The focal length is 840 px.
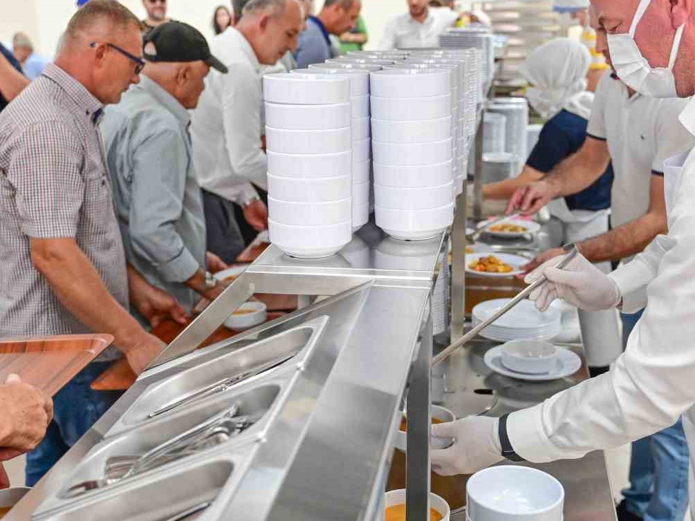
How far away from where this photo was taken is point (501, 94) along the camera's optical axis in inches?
223

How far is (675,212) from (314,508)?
2.31ft

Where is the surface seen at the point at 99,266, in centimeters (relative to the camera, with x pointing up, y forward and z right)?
(-1, 212, -63)

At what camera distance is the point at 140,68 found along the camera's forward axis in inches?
89.1

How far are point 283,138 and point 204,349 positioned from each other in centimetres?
31

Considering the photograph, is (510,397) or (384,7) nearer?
(510,397)

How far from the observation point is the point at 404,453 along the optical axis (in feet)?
4.72

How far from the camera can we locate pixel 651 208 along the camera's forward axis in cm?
247

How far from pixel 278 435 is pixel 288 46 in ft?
10.5

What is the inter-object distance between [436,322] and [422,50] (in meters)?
0.77

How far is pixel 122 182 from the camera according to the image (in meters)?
2.50

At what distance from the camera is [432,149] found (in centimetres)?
119

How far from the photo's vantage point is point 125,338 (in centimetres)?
204

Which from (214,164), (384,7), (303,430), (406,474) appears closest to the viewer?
(303,430)

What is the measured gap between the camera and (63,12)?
466 inches

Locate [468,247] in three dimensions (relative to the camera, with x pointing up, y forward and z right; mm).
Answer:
(47, 2925, 423)

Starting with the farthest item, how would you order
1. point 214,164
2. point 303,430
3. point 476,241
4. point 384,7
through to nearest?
point 384,7 > point 214,164 > point 476,241 > point 303,430

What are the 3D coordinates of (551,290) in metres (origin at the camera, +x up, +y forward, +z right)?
(-0.06, 1.60, 0.39)

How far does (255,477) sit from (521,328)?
1453mm

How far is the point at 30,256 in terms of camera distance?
2043 mm

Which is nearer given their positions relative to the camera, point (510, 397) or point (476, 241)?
point (510, 397)

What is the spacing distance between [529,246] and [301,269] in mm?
2023

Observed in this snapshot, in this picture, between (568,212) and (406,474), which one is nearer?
(406,474)
